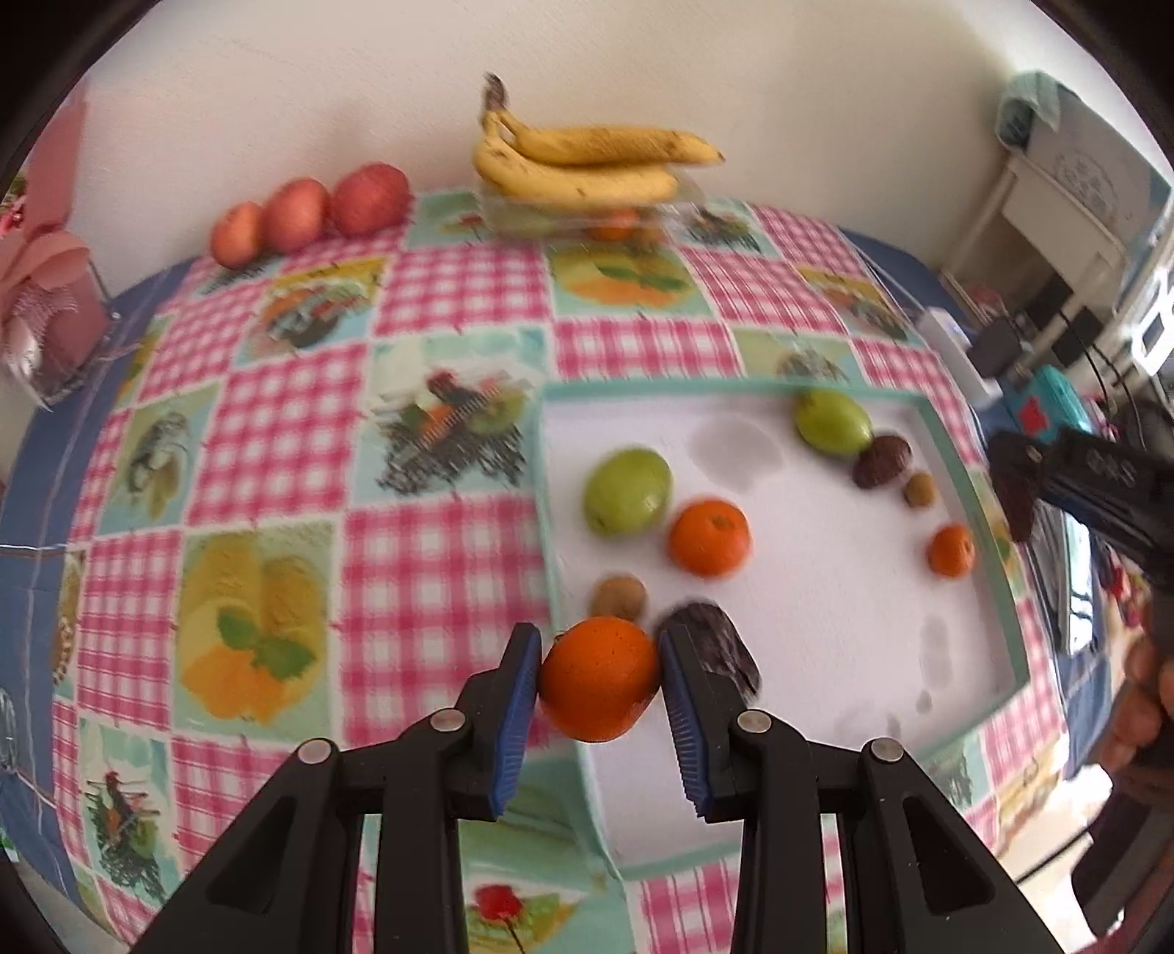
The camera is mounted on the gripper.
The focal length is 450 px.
Input: Which direction, right or left, would a camera pan that heads away from the white tray located at x=866, y=647?
Output: Left
Input: If a spotlight crossed the photo starting at the left edge, would it light the white tray located at x=866, y=647 before or after lighting the centre?
Output: After
